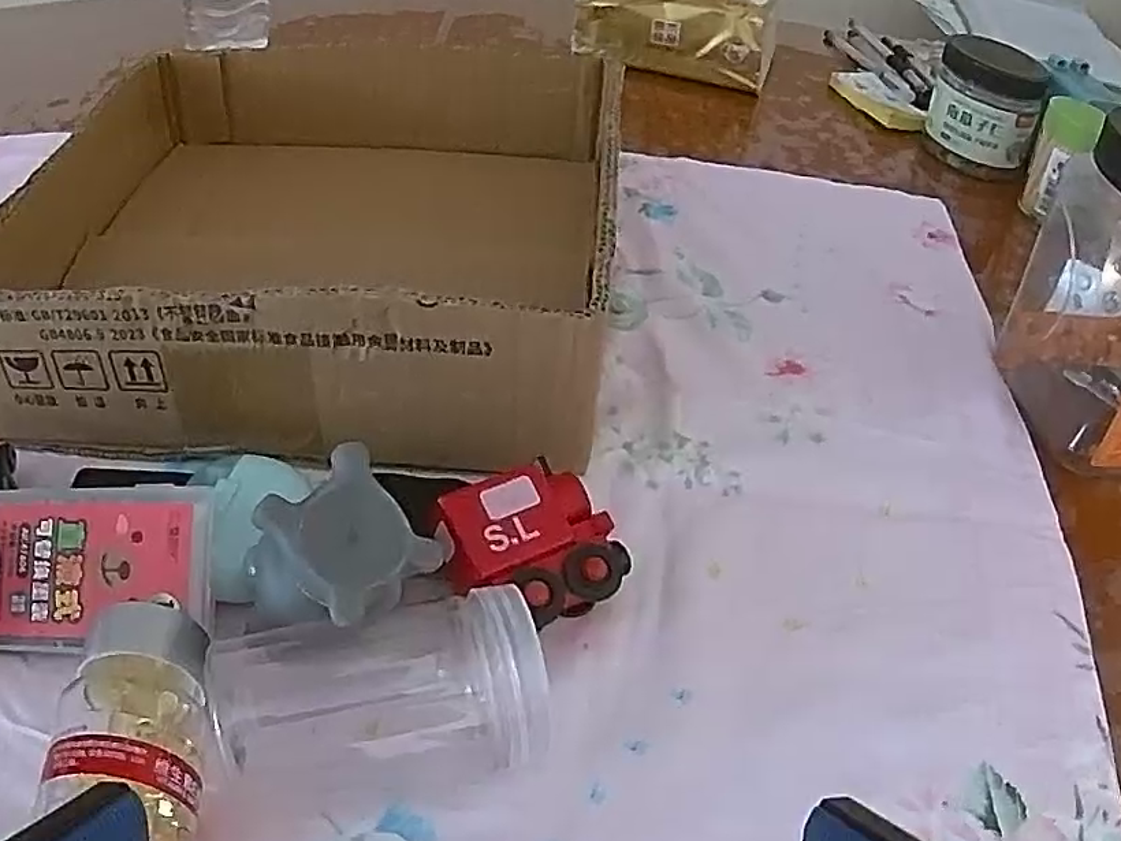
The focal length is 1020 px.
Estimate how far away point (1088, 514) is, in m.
0.374
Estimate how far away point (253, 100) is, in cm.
50.7
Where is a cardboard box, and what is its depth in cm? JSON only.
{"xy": [295, 252], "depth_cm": 45.0}
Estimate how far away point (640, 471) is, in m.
0.380
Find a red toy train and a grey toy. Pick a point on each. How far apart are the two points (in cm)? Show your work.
Red toy train: pixel (524, 529), depth ≈ 31.5 cm
Grey toy: pixel (334, 554), depth ≈ 26.9 cm
Offset across the image ≈ 5.3 cm
Depth offset = 31.5 − 26.9 = 4.6 cm
Straight-line distance = √(offset across the image² + depth offset²) = √(5.3² + 4.6²) = 7.0 cm
